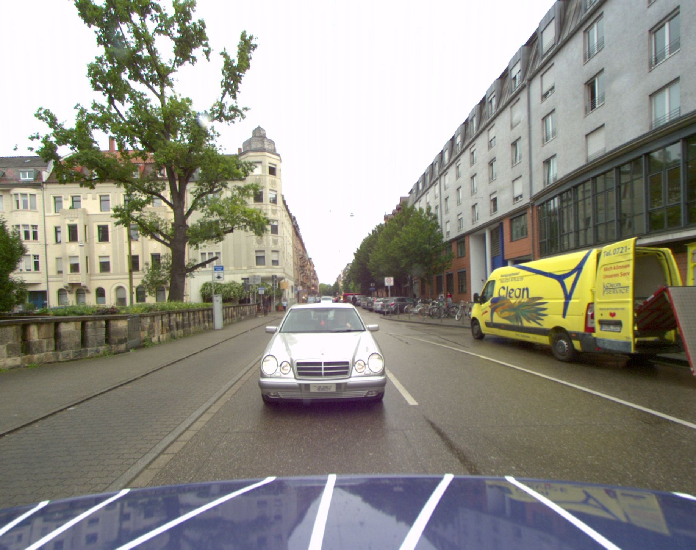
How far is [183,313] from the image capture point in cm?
1352

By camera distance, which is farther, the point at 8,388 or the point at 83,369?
the point at 83,369

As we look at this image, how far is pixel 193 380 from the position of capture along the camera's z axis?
6879 mm

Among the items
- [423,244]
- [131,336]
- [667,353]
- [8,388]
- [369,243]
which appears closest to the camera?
[8,388]

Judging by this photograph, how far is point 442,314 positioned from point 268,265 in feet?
84.7

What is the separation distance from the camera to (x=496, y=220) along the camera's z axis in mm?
29201

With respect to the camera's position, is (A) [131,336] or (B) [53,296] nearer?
(A) [131,336]

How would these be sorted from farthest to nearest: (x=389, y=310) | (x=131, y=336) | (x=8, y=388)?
(x=389, y=310) → (x=131, y=336) → (x=8, y=388)

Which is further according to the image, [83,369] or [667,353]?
[83,369]

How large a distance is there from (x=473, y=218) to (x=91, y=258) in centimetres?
4236

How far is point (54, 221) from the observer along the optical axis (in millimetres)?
39417

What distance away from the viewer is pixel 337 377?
434 centimetres

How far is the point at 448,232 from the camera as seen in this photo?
41.2 metres

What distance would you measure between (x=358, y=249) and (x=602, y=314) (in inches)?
2195

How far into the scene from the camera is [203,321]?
52.1 ft

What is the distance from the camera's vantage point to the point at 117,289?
39.6 m

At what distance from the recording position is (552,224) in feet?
71.7

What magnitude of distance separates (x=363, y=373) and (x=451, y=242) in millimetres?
37582

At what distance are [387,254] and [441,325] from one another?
2576 centimetres

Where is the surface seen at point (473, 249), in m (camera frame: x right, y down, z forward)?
(12.34, -2.44, 34.89)

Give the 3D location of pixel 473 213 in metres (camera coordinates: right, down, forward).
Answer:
(11.94, -5.74, 34.13)

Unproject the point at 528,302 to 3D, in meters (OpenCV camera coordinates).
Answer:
(4.66, 0.74, 9.12)

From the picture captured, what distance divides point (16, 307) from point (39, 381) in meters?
9.55
